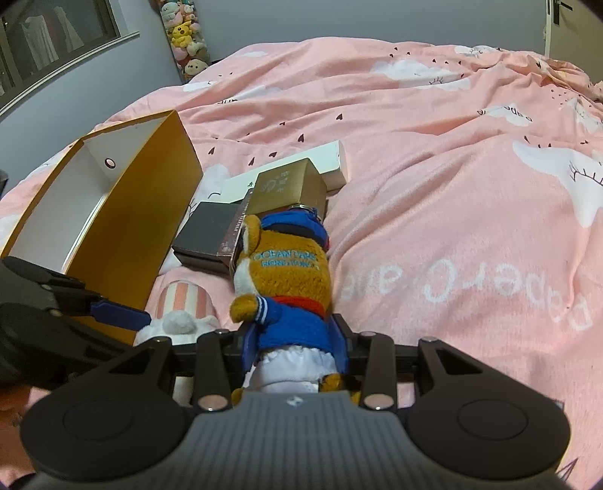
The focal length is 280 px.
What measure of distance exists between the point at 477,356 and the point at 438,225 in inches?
3.58

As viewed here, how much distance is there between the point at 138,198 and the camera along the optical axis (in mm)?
268

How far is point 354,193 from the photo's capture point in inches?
9.92

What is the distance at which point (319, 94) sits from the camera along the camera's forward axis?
447mm

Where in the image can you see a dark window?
(49,41)

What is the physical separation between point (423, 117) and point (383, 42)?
374 millimetres

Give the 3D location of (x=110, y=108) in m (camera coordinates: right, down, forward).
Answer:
(-1.167, -0.917, 1.320)

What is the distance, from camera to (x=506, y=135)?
0.207 meters

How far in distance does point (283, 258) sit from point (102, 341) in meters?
0.103

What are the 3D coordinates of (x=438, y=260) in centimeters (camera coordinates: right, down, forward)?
(7.5, 0.3, 13.7)

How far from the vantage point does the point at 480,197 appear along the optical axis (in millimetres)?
167

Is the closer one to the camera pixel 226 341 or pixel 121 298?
pixel 226 341

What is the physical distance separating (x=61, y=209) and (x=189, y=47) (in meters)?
1.953

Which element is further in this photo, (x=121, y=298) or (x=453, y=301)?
(x=121, y=298)

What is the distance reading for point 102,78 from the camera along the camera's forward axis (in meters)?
1.172

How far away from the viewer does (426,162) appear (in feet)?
0.741

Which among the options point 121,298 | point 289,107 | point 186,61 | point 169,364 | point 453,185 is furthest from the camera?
point 186,61

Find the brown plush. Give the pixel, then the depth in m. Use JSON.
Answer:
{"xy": [286, 271], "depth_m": 0.143}

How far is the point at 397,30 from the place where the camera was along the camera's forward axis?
1311 mm
